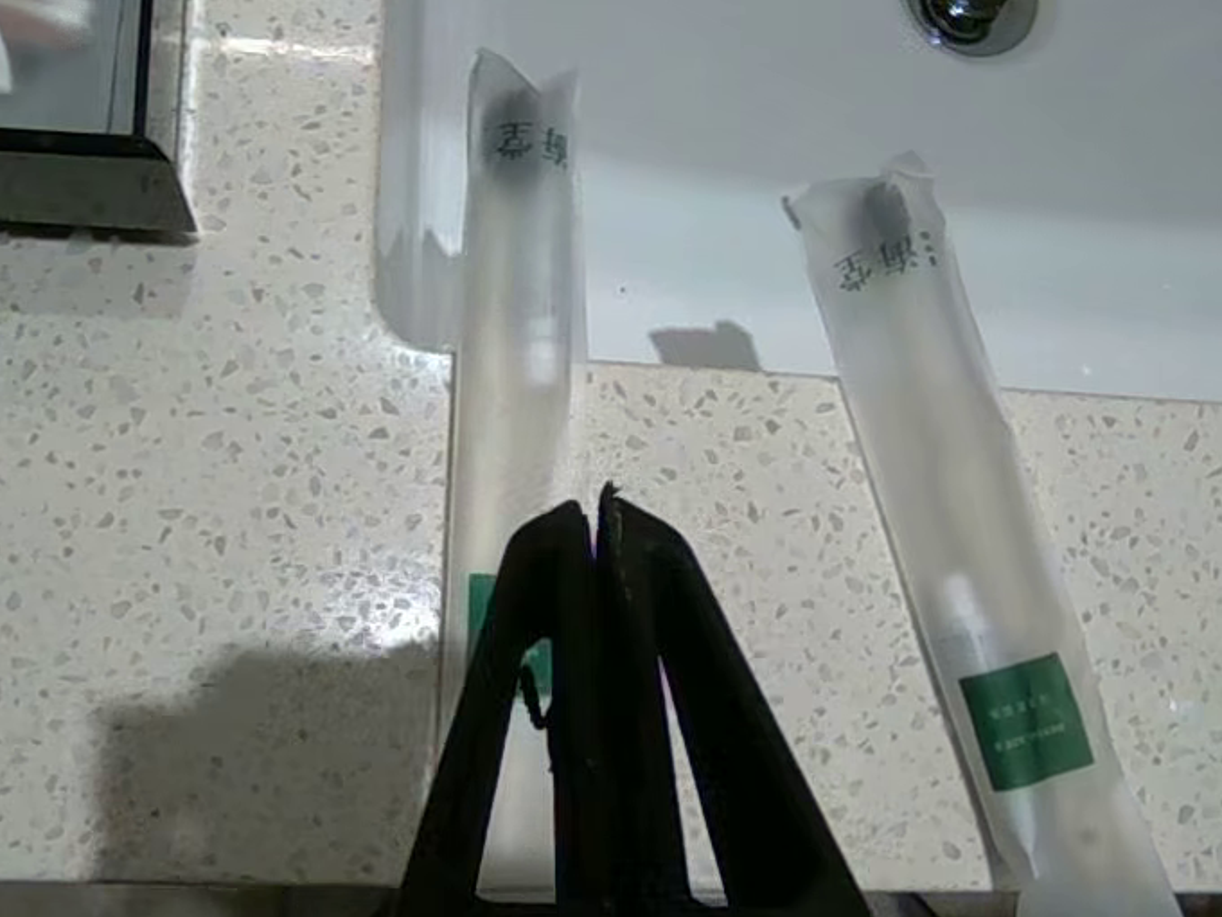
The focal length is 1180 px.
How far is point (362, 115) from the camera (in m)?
0.294
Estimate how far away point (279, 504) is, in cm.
28.0
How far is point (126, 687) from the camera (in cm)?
27.1
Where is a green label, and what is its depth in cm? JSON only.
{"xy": [1019, 696], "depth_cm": 27.8}
